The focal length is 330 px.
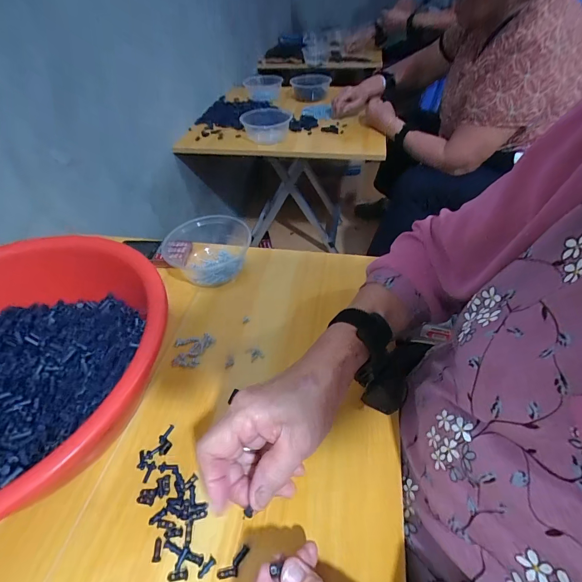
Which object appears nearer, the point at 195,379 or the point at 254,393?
the point at 254,393

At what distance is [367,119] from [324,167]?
409mm

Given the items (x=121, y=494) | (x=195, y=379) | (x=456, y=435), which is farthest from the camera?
(x=195, y=379)

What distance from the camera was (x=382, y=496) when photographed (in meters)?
0.32

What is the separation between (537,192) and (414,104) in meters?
1.23

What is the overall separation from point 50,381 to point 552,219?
0.50 m

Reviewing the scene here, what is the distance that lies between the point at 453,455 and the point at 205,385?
10.78 inches

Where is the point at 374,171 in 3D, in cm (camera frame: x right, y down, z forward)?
(38.7, -55.2, 152.9)

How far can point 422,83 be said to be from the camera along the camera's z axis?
1.10 metres

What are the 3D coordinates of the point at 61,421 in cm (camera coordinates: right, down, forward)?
(-23.5, 13.4, 33.8)

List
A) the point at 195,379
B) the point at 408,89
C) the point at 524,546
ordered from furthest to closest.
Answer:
the point at 408,89 → the point at 195,379 → the point at 524,546

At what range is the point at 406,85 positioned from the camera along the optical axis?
3.386 ft

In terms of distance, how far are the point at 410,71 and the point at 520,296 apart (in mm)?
997

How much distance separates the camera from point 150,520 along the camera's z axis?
12.19 inches

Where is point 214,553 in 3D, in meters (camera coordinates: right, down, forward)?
(-0.068, 0.231, 0.291)

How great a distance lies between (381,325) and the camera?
31.9cm

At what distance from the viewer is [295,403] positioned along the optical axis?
252 millimetres

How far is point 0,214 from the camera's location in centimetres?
57.6

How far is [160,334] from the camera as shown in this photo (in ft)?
1.09

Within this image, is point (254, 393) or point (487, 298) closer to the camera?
point (254, 393)

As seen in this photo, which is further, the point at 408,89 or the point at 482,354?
the point at 408,89

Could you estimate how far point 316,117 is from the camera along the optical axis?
103.7 centimetres

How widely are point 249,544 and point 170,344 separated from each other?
0.841 ft
